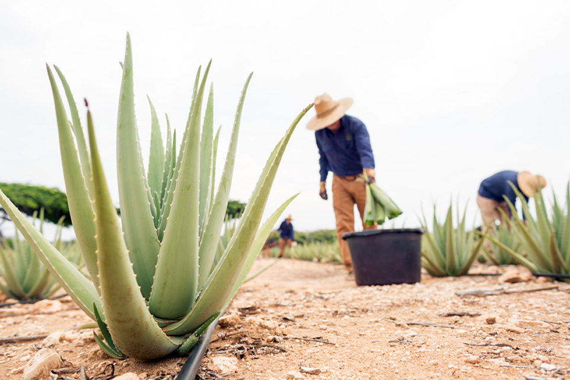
**How much distance separates the camera from the man wearing straw hat located at (342, 162)?**
4.04 metres.

**Before I do anything, I need to know how wide the man wearing straw hat located at (342, 162) is.**
0.48 metres.

**Tell which of the man wearing straw hat located at (342, 162) and the small rock located at (516, 276) is physically bigger.**
The man wearing straw hat.

